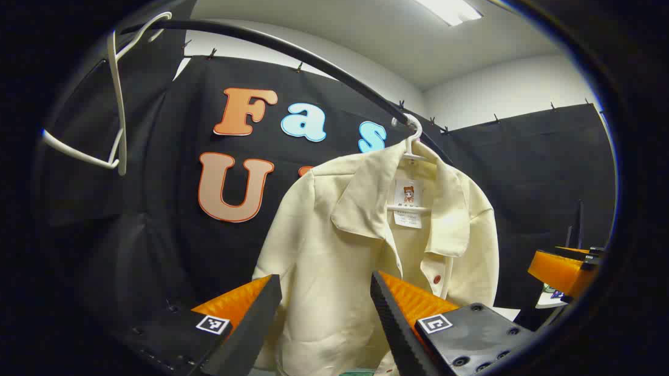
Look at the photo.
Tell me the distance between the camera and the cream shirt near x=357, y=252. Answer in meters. 0.272
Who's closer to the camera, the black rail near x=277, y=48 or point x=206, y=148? black rail near x=277, y=48
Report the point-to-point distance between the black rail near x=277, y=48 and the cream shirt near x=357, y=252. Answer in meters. 0.341
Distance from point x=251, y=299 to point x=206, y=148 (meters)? 0.821
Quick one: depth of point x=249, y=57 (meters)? 0.872
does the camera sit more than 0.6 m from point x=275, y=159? yes
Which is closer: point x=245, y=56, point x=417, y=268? point x=417, y=268
